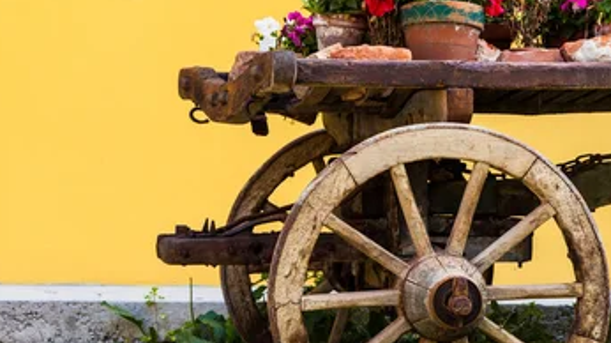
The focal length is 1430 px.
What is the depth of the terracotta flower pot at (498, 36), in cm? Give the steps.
Opposite edges: (480, 34), (512, 34)
Real span ≈ 10.3 cm
Apparent span = 512 - 480 = 32 px
Distance = focal length * real span / apparent span = 1430 * 10.3 / 32 = 460.3 cm
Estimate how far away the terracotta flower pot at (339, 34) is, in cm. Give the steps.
Opposite edges: (314, 29), (366, 29)
Real span ≈ 16.6 cm
Apparent span = 366 - 314 = 52 px
Distance = focal length * real span / apparent span = 1430 * 16.6 / 52 = 456.5 cm
